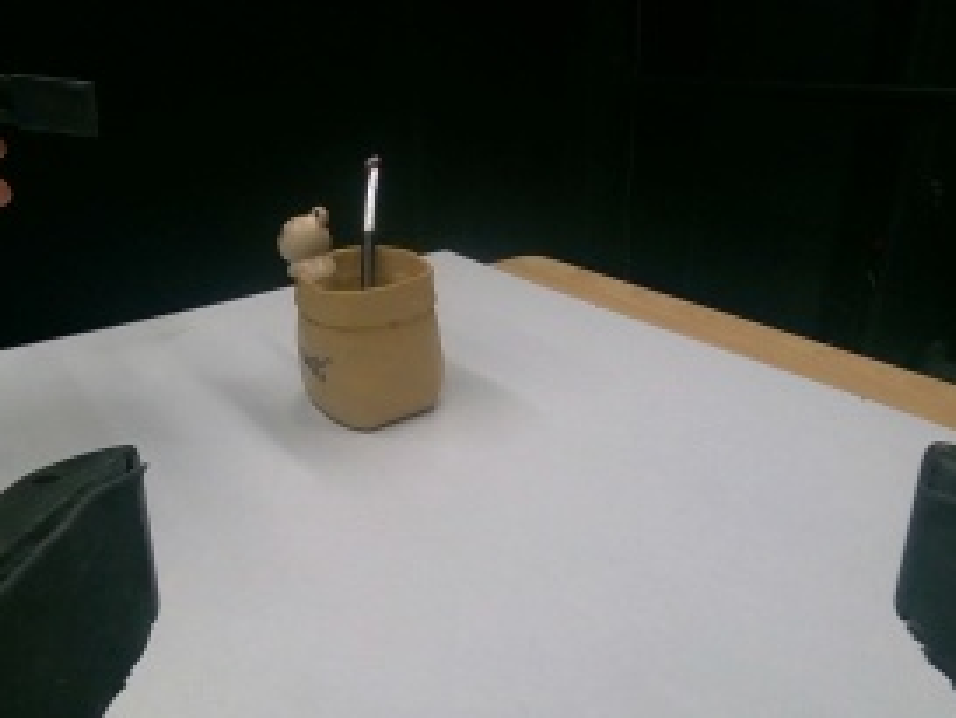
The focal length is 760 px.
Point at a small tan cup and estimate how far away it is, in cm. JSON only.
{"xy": [365, 327], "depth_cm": 37.3}
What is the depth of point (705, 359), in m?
0.466
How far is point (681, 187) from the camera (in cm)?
149.5
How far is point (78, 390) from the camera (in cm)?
45.5
